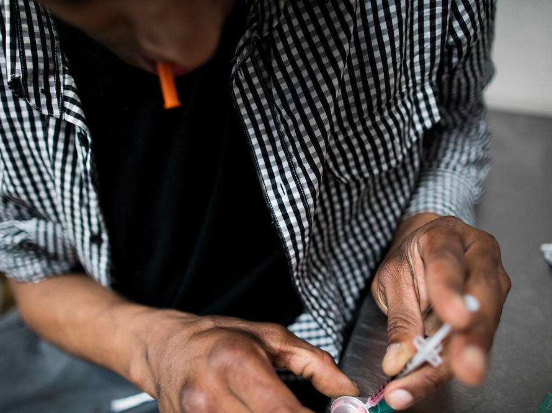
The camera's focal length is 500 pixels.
Q1. Taking depth into account, what's the distance between the syringe seen at <423, 353> and the shirt cuff seen at <444, 195> (millimetres)?
A1. 238

Q2. Distance of the black t-shirt from the lens (millimetres)?
A2. 531

Q3. gripper aperture needed for the shirt cuff seen at <444, 195> (millimetres)?
A3. 75

Q4. I'd like to know which is nearer the camera: the syringe or the shirt cuff seen at <444, 195>.
A4. syringe

